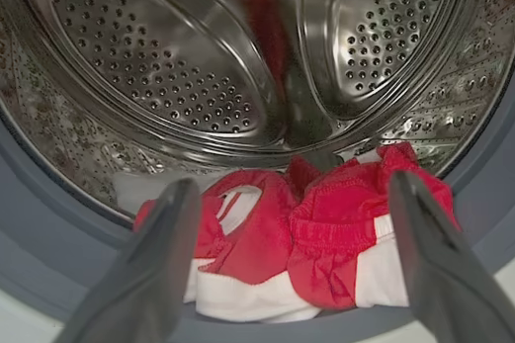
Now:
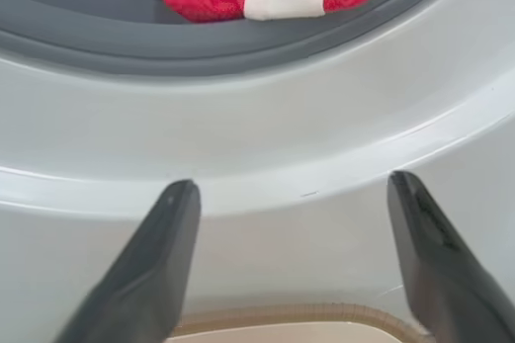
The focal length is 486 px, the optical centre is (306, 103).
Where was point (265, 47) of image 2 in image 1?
[377, 319]
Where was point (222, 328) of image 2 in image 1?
out of view
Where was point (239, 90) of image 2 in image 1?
out of view
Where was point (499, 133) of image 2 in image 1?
out of view
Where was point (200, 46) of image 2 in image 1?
[326, 332]
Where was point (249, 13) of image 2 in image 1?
[360, 304]
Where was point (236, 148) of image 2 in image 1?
out of view
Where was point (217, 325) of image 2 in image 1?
out of view
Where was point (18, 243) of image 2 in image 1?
out of view
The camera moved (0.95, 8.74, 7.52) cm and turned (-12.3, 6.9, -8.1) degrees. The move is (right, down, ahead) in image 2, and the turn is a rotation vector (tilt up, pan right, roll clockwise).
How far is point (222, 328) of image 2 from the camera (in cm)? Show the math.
In image 1: out of view, so can't triangulate
Estimated depth: about 28.6 cm
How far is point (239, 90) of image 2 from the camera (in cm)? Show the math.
In image 1: out of view, so can't triangulate
Estimated depth: about 22.3 cm
